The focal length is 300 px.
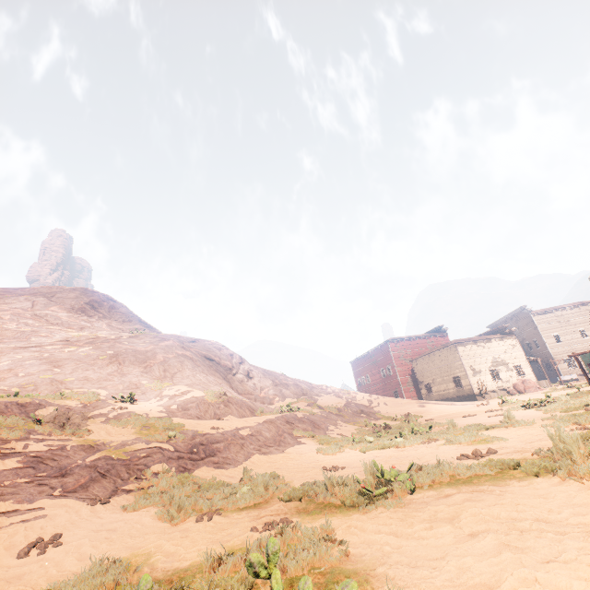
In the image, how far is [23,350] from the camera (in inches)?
675

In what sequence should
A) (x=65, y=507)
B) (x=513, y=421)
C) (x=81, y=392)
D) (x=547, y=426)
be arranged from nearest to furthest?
(x=65, y=507), (x=547, y=426), (x=513, y=421), (x=81, y=392)

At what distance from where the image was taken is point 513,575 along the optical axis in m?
2.10

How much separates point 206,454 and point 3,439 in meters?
5.06

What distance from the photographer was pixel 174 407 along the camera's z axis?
13.0 metres

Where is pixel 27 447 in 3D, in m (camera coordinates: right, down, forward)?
(-6.68, 3.81, 7.36)

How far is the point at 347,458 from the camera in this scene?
8914 mm

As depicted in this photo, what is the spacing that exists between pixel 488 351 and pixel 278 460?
38.6 m

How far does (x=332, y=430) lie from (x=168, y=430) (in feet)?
27.6

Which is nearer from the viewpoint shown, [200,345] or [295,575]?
[295,575]

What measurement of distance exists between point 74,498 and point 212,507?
10.5 ft

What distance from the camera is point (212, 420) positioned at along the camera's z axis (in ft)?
40.8

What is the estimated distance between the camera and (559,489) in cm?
351

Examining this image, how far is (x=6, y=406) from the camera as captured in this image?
967cm

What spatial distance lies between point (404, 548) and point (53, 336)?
82.9 feet

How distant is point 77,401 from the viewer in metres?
11.9

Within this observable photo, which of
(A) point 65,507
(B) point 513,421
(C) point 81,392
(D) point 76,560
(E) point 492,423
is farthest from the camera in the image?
(C) point 81,392

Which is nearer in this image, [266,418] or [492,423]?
[492,423]

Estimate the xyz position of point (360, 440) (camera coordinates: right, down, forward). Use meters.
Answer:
(2.70, 5.94, 12.07)

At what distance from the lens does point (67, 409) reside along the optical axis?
35.9 feet

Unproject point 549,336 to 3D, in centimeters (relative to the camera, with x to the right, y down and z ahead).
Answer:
(4088, 658, 4731)

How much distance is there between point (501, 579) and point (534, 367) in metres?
63.5

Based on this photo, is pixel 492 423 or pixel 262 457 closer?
pixel 262 457
